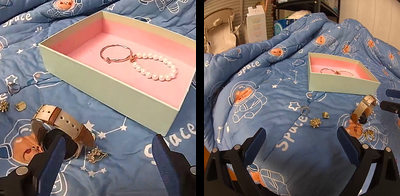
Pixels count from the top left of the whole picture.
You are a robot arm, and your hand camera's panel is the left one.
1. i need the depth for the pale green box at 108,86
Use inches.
Depth: 7.0 in.
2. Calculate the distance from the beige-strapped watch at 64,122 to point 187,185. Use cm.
My estimate is 10.3 cm.
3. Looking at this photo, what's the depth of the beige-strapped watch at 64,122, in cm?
13.7 cm from the camera.
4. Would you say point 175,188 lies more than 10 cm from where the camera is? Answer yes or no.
No
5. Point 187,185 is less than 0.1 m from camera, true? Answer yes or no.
Yes
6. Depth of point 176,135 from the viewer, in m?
Somewhere near 0.171 m.
